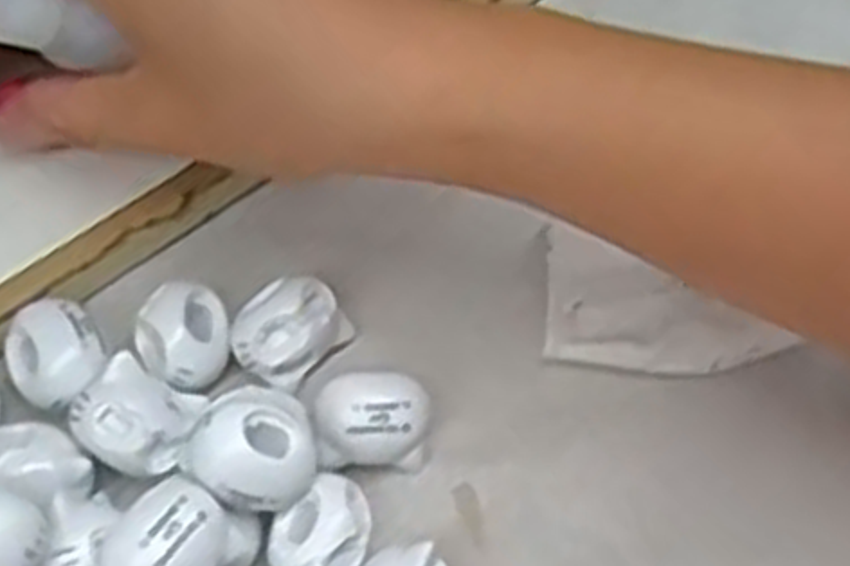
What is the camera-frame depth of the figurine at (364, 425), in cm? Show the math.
Edges: (313, 417), (431, 417)
Real size across the line of sight ~ 2.6 cm
Apparent size = 431 - 313 = 118 px
Focal length ~ 1330 px
Depth = focal length * real size / apparent size = 1330 * 2.6 / 118 = 29.3 cm
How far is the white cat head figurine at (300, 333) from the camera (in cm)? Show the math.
Edges: (244, 369), (333, 290)
Real size across the line of sight ~ 2.7 cm
Apparent size = sqrt((333 - 244)**2 + (369 - 290)**2) = 119 px
Depth = focal length * real size / apparent size = 1330 * 2.7 / 119 = 30.2 cm
